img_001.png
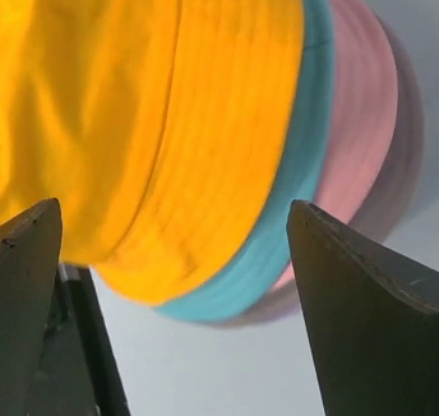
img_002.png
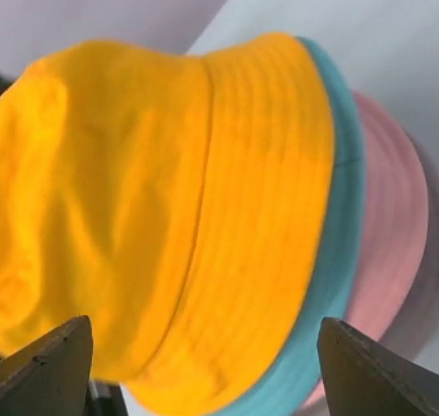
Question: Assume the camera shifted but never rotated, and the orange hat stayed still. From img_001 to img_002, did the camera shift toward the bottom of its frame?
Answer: no

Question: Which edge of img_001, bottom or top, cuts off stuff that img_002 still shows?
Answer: top

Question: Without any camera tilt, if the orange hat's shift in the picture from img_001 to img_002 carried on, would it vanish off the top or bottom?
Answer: bottom

